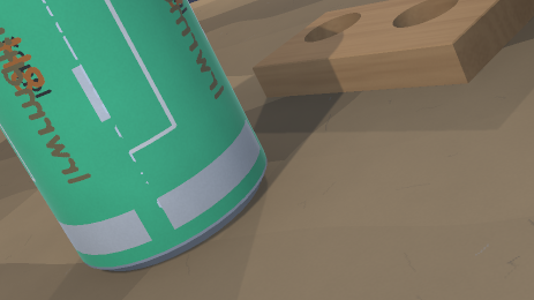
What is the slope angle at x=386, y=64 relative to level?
Roughly 90 deg

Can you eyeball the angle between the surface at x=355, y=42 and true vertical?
Roughly 90 deg

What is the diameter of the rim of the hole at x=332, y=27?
Roughly 0.03m

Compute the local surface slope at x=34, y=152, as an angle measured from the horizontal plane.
Roughly 89 deg

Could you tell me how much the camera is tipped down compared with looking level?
Roughly 21 deg

